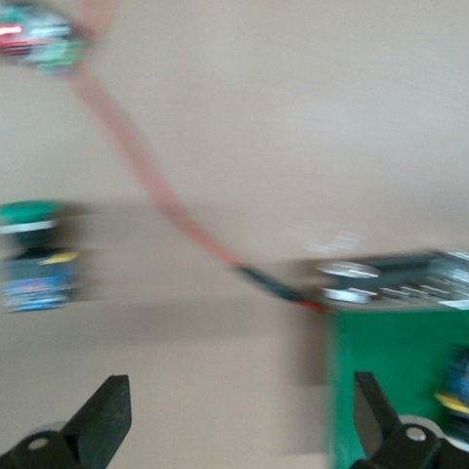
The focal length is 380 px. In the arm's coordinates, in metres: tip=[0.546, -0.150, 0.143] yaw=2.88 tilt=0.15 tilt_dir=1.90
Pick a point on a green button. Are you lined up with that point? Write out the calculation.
Green button: pixel (31, 254)
Going straight down, the gripper lands at: (239, 276)
Offset right in the picture ≈ -0.148 m
Offset up in the picture ≈ 0.031 m
Picture right, in the arm's axes = (cos(yaw), sin(yaw)) = (cos(2.88), sin(2.88)) = (-0.966, 0.259)
Picture up, in the arm's axes = (-sin(yaw), cos(yaw)) = (-0.259, -0.966)
Move = offset right · picture right + offset up · picture up = -0.148 · (-0.966, 0.259) + 0.031 · (-0.259, -0.966) = (0.135, -0.068) m
Goal = tip + move = (0.546, -0.150) + (0.135, -0.068) = (0.681, -0.218) m
Distance to move = √(0.135² + (-0.068)²) = 0.151 m
Lined up (within 0.02 m)? 0.151 ≥ 0.02, so no
